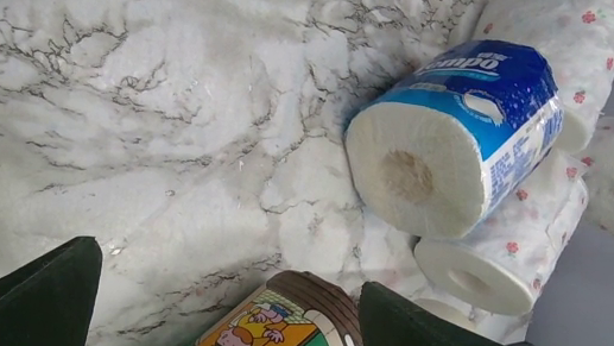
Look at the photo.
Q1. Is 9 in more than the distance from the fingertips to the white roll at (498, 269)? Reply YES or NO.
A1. NO

